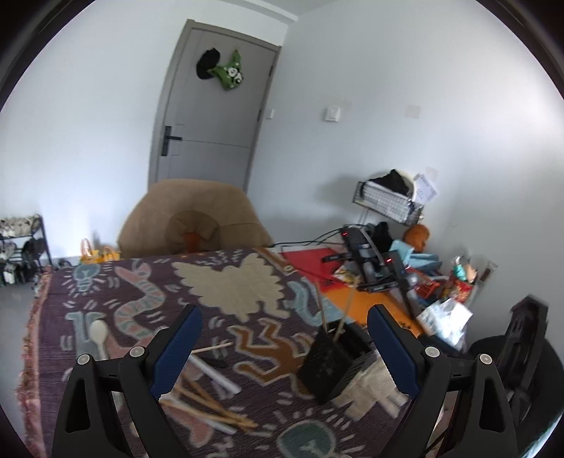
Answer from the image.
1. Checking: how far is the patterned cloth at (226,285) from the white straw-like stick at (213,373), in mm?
Best guess: 235 millimetres.
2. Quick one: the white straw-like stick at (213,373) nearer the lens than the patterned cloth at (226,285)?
yes
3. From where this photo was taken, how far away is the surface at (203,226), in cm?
The depth is 74.2 centimetres.
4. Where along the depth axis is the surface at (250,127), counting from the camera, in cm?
The surface at (250,127) sits about 161.1 centimetres away.
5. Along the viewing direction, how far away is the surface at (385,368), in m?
The camera is 0.341 metres from the surface at (385,368).
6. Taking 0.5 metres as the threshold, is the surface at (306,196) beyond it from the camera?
yes
